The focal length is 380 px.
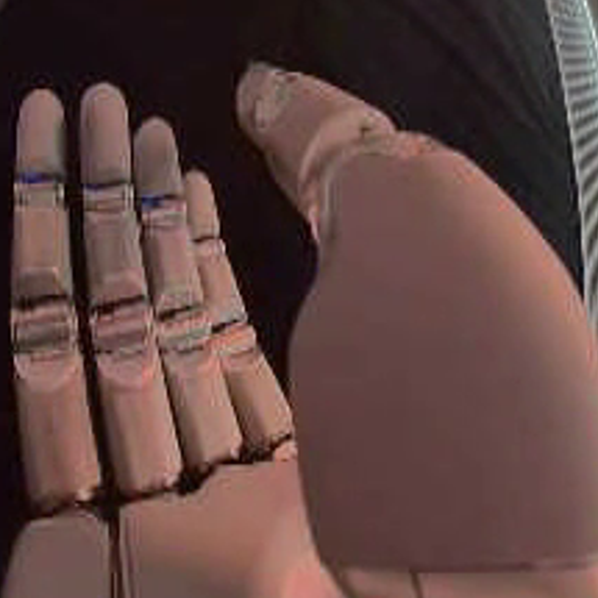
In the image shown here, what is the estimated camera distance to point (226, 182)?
26.36 inches

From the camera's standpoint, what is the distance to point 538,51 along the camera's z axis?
1.362 meters

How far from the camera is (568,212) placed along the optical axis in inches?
50.78

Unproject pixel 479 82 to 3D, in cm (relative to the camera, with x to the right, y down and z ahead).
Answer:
(61.5, -57.5, 109.5)

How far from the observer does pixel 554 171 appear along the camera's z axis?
50.26 inches

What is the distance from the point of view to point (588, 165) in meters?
1.246

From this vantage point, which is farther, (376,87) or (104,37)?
(376,87)

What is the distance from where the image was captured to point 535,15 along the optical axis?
1416 millimetres

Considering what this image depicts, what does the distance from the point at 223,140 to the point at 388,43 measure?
0.546 meters

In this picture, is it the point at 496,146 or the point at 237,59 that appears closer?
the point at 237,59

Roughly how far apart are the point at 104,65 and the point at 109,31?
0.062 metres

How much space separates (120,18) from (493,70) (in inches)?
48.03

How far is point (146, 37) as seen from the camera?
61.5 centimetres

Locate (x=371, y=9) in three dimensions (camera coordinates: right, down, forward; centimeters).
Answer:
(19.6, -62.5, 88.5)

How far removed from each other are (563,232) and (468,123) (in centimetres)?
60.6

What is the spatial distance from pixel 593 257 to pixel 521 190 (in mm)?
423

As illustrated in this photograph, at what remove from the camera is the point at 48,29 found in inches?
20.59

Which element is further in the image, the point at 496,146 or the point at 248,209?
the point at 496,146

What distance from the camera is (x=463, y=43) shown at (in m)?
1.080

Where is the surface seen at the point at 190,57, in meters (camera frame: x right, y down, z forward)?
(-0.215, -0.372, 0.653)

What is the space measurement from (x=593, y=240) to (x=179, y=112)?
59.02 inches
